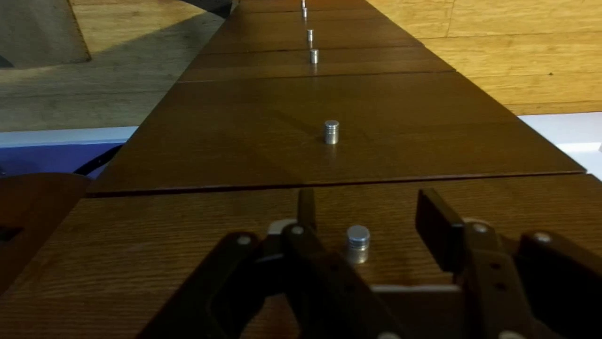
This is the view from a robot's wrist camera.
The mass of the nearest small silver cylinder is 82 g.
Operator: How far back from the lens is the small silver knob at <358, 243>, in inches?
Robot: 7.0
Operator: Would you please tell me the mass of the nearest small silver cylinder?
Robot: The nearest small silver cylinder has a mass of 82 g.
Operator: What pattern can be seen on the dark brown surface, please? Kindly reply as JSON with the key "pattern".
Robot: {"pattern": "wood grain"}
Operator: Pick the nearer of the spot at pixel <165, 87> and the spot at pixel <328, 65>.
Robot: spot at pixel <328, 65>
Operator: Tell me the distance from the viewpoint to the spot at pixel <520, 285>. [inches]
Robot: 3.5
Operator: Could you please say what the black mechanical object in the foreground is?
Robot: It is a gripper.
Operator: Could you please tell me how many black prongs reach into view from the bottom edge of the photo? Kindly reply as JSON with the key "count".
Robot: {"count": 2}
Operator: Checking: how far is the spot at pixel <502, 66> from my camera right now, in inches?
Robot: 45.9
